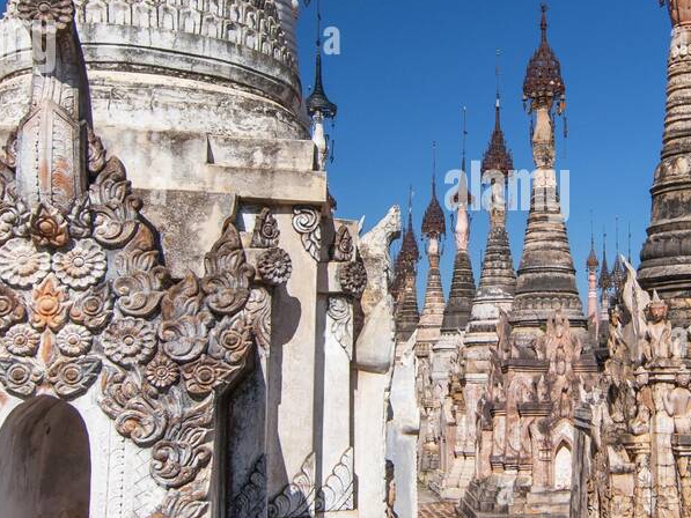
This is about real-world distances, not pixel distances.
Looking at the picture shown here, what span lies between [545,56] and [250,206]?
27950mm

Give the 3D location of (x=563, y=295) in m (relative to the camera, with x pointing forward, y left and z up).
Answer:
(26.35, -6.41, -1.09)

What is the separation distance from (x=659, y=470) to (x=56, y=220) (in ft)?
31.7

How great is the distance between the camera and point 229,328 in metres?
6.49

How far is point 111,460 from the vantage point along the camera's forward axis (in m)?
6.47

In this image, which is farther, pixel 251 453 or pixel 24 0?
pixel 251 453

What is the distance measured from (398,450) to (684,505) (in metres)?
4.50

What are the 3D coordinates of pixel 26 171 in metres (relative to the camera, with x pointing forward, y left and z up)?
(6.56, 2.09, 0.59)

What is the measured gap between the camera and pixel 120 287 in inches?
257

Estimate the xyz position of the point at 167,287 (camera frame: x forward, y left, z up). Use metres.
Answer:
(6.57, 1.19, -0.19)

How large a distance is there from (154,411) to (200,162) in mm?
2430

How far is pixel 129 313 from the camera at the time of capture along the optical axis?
6.50m

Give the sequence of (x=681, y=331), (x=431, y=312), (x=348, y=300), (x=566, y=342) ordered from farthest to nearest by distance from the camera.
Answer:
(x=431, y=312) > (x=566, y=342) > (x=681, y=331) > (x=348, y=300)

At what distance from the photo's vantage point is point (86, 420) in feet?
21.4

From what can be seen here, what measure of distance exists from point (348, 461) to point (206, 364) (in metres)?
2.89

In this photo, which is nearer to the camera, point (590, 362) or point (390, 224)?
point (390, 224)

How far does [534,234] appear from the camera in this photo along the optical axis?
2811 cm

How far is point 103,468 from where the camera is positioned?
6.46 metres

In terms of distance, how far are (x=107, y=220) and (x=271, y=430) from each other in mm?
2572

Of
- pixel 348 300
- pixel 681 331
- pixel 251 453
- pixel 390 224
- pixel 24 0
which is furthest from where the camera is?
pixel 681 331

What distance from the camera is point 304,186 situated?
830 cm

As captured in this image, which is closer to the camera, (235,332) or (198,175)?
(235,332)

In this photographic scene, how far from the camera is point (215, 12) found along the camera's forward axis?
9.26 metres
